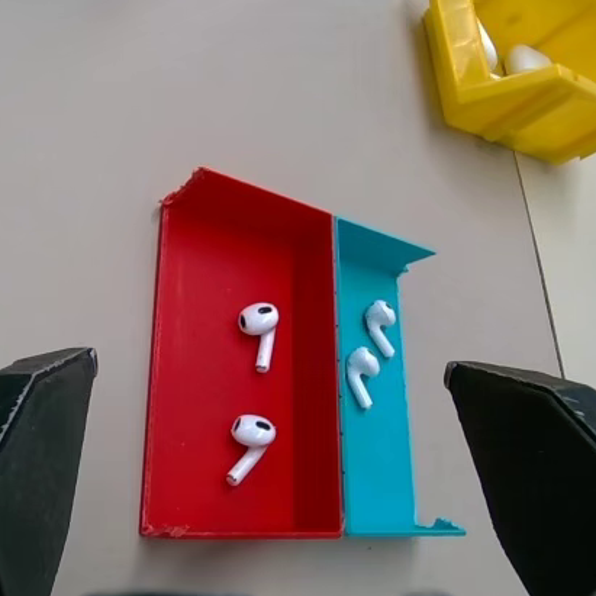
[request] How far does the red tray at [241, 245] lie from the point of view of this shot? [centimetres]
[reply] Roughly 27.8cm.
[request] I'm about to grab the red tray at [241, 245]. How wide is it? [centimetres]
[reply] Roughly 8.0cm.
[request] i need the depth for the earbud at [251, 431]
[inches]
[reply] Roughly 9.3in.
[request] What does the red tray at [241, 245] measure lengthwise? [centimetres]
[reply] Roughly 15.0cm.
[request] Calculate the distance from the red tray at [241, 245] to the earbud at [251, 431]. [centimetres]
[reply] Roughly 9.3cm.
